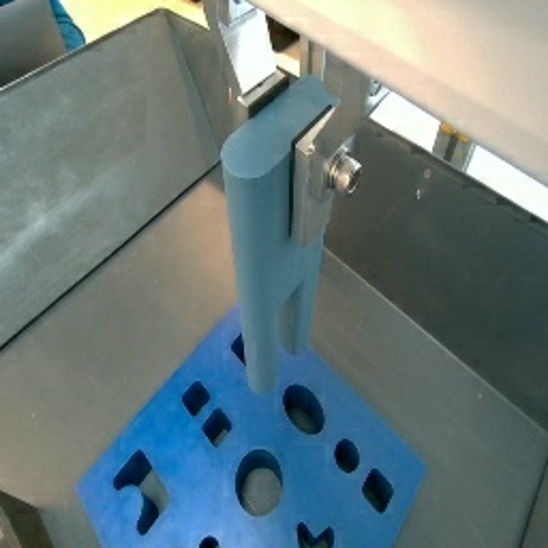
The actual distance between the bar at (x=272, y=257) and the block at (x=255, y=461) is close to 240 mm.
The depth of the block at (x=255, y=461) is 332 mm.
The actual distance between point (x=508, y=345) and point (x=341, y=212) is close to 223 mm.
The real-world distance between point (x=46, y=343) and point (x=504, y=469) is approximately 546 mm.
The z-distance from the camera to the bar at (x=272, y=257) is 142 mm.
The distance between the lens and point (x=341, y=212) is 453 mm.
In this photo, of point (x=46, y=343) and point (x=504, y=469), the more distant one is point (x=46, y=343).
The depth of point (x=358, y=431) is 319 mm.
